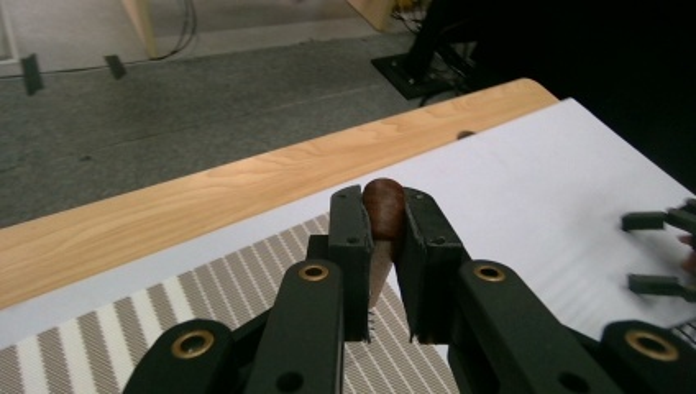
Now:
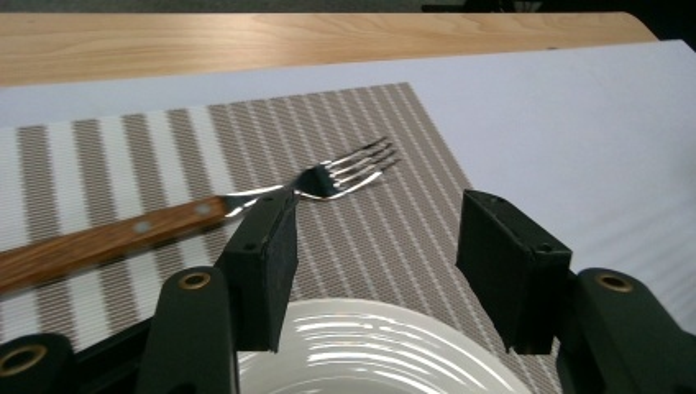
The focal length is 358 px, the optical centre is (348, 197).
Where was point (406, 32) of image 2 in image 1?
[335, 152]
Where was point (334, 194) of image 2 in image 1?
hidden
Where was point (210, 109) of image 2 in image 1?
[180, 278]
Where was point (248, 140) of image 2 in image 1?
[212, 298]
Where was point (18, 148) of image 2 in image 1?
[40, 352]
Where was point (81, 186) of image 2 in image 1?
[90, 372]
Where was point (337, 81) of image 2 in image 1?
[278, 225]
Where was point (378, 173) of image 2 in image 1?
hidden
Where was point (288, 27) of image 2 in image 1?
[236, 175]
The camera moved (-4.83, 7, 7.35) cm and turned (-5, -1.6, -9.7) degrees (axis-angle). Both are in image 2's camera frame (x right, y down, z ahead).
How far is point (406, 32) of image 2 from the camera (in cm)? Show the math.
In image 1: (335, 152)
Lens distortion: small
Without the rotation = (335, 152) rotated by (5, 1.6, 9.7) degrees = (355, 119)
Disparity in y = 119 − 32 = 87 px
Pixels from centre = 119 − 197 = -78 px
Depth = (focal length × move down − pixels from centre × move ahead) / disparity = (358 × 7 − (-78) × 7.35) / 87 = (2506 − (-573.3)) / 87 = 3079.3 / 87 = 35.4 cm
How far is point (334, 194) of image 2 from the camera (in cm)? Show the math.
In image 1: hidden, so can't triangulate
Depth by eye ≈ 20.9 cm
